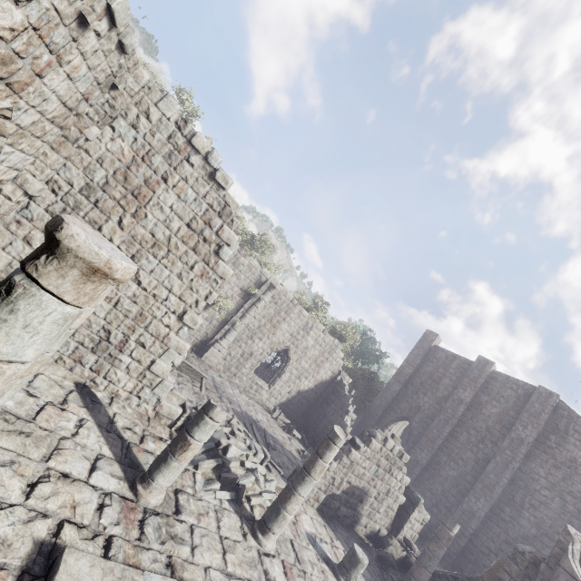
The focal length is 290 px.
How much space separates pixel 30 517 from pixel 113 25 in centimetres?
817

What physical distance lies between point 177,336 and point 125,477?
3.53 m

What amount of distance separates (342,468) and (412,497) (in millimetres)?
5067

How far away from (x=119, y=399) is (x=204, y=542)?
4297 mm

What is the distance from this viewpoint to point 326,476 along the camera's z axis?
11.5 meters

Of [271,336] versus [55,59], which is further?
[271,336]

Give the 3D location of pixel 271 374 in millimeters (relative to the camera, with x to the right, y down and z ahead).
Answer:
(-2180, 9837, 34031)

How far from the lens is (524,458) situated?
781 inches

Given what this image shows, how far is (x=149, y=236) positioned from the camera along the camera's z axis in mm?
7801

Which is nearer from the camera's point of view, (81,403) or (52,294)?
(52,294)

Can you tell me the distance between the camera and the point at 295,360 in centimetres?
2125

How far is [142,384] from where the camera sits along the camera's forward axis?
8.36m

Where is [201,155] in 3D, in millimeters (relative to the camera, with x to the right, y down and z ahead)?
(-2463, -3713, 8000)

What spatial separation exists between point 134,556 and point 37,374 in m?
4.49

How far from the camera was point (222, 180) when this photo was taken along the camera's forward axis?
8.19m

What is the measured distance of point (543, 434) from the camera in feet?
65.8

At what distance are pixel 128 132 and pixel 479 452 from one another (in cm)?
2773

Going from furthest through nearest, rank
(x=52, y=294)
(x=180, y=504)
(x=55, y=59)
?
(x=180, y=504) → (x=55, y=59) → (x=52, y=294)

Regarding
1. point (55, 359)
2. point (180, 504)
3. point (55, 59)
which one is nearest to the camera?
point (55, 59)

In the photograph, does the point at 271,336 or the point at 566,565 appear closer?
the point at 566,565

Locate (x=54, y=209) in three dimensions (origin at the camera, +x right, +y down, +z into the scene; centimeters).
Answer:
(-563, -194, 695)

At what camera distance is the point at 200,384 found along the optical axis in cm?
1409

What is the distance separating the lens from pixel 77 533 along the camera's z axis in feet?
14.6
